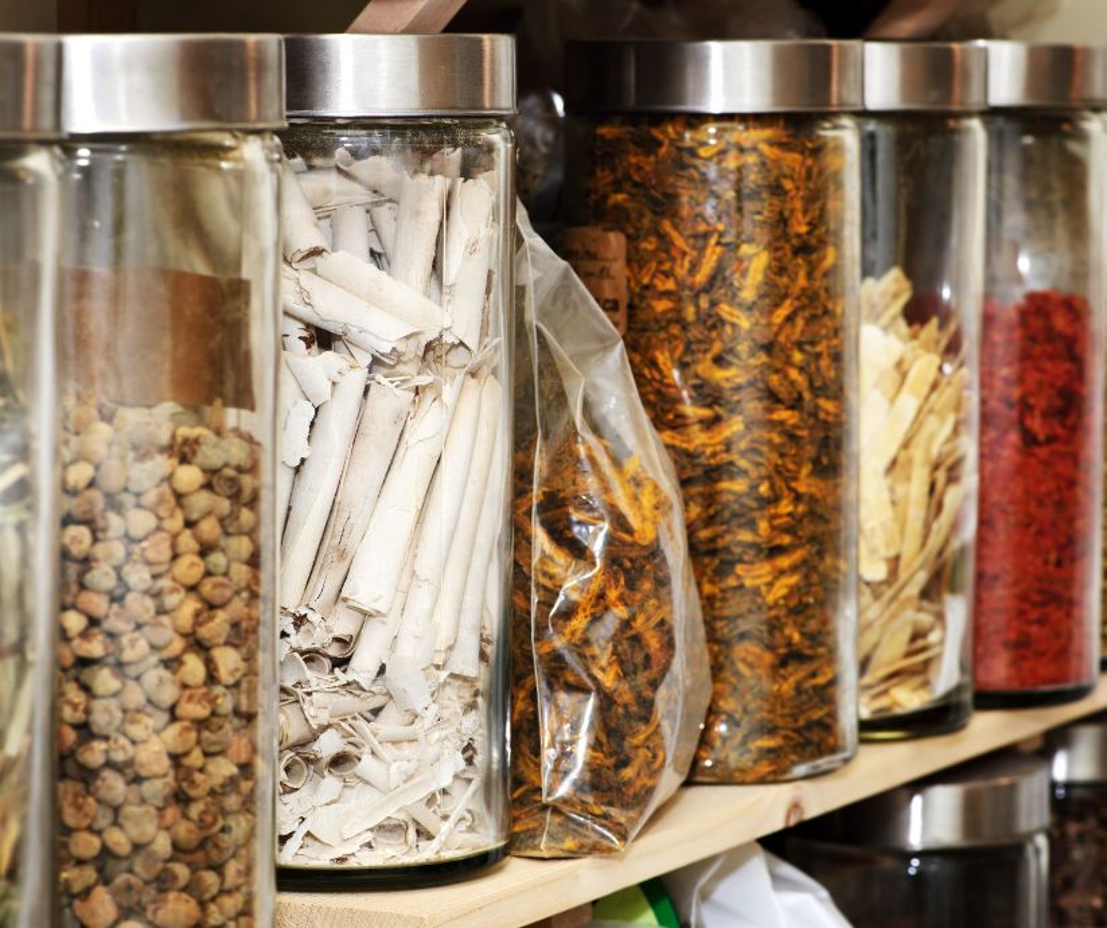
The real-world distance between pixel (x=457, y=256) and the stainless steel lid located at (x=713, y=75) is approximately 16.8 cm.
The straight-line distance between the background jar located at (x=406, y=459) and the clear plastic bag located at (x=592, y=581) is 10.6 cm.
The distance between the lens and the background jar located at (x=406, y=459) is 95.7 cm.
A string stretched from pixel (x=213, y=349) to pixel (x=1106, y=229) would measure 55.6 cm.
